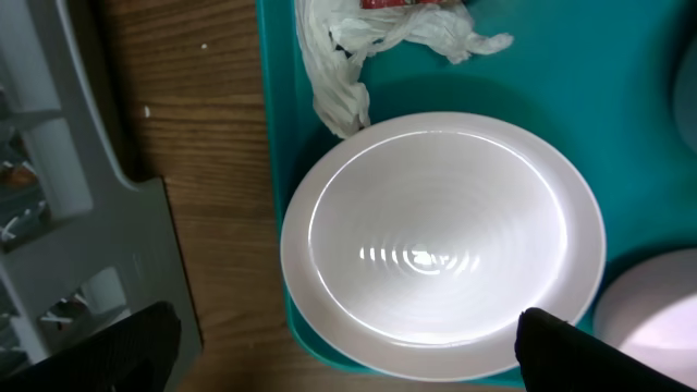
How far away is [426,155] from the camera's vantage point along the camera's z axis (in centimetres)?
19.6

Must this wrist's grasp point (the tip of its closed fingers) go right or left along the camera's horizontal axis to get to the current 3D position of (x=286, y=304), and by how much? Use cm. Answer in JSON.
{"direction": "left", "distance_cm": 4.3}

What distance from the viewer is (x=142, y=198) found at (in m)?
0.22

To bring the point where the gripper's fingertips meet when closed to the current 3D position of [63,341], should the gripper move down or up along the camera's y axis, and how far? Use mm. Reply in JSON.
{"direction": "down", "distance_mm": 39}

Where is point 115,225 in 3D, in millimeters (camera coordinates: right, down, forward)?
(-136, 17, 204)

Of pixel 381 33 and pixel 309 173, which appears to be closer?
pixel 381 33

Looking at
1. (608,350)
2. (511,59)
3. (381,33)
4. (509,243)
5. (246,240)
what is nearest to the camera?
(608,350)

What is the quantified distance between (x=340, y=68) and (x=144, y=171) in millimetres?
160

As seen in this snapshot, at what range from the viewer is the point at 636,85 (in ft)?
0.59

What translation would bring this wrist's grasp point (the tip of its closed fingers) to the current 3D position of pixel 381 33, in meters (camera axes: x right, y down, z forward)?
(0.015, -0.107, 0.062)

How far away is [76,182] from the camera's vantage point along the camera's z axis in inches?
7.09

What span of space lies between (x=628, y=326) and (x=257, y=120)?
235 millimetres

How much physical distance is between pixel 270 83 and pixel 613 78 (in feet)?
0.58

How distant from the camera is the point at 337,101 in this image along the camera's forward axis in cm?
17.5

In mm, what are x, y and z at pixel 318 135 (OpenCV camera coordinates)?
(-18, -37, 211)

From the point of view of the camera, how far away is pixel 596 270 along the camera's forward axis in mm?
198

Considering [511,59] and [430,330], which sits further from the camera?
[430,330]

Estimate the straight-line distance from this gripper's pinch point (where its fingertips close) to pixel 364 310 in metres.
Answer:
0.17

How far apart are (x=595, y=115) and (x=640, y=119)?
0.02 meters

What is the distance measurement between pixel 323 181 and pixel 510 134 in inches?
3.98

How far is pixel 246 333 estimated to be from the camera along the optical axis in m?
0.29

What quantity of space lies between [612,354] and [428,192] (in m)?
0.15

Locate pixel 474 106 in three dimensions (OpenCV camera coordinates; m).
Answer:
(0.068, -0.050, 0.193)

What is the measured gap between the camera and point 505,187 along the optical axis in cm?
20.1

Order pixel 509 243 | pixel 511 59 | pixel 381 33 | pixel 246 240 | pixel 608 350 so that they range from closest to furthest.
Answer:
pixel 608 350 < pixel 381 33 < pixel 511 59 < pixel 509 243 < pixel 246 240

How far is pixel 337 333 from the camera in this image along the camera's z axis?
0.25 m
